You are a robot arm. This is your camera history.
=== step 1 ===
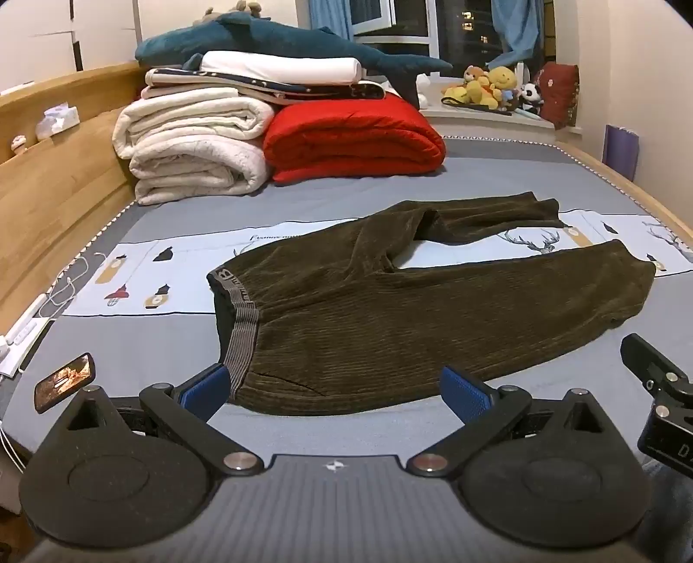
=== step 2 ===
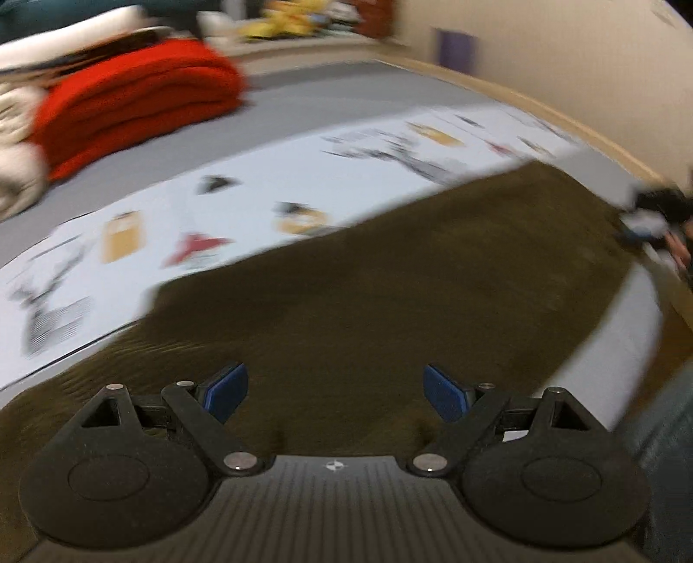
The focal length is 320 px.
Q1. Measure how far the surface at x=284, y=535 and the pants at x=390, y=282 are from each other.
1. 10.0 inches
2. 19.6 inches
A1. 1. 10.0 inches

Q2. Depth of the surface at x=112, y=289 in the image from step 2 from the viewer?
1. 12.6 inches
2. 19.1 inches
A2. 1. 12.6 inches

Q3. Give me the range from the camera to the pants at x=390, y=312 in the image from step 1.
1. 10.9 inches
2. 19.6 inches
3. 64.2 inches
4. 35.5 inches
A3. 2. 19.6 inches

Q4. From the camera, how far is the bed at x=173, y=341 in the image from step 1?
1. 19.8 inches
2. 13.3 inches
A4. 1. 19.8 inches

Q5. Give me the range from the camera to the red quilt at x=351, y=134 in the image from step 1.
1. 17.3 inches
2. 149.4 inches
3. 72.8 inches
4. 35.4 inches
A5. 4. 35.4 inches

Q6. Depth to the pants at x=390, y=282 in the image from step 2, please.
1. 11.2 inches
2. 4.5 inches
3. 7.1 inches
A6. 1. 11.2 inches

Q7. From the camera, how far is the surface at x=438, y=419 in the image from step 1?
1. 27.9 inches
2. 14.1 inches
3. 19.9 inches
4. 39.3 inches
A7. 2. 14.1 inches

